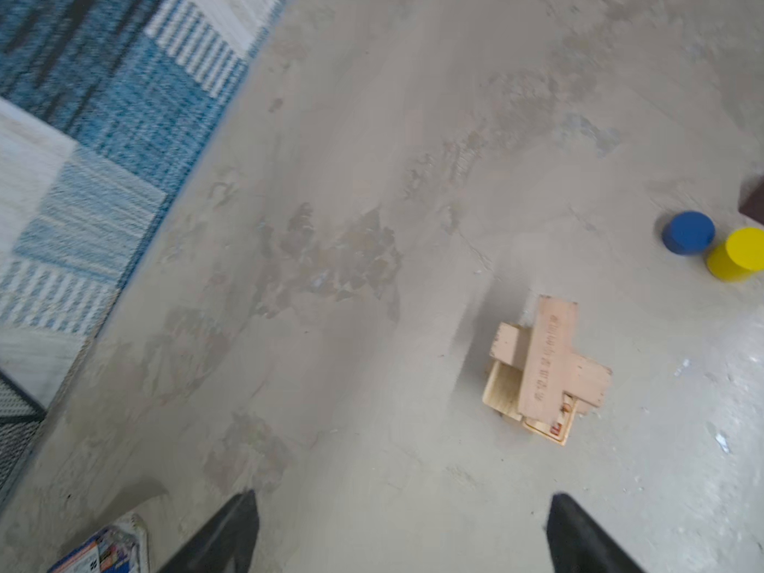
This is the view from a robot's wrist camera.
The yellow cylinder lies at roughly 25.7 cm from the camera.
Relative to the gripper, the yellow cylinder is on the right.
